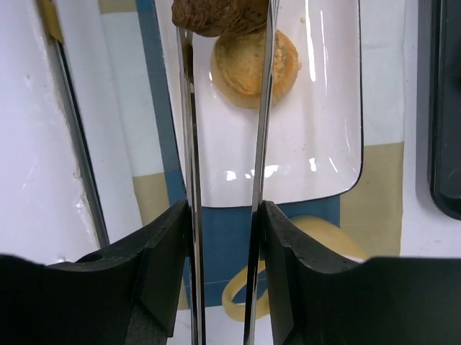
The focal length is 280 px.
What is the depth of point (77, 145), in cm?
26.2
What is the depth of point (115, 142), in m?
0.261
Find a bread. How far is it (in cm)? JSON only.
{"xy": [212, 18], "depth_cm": 17.3}
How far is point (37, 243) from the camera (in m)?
0.280
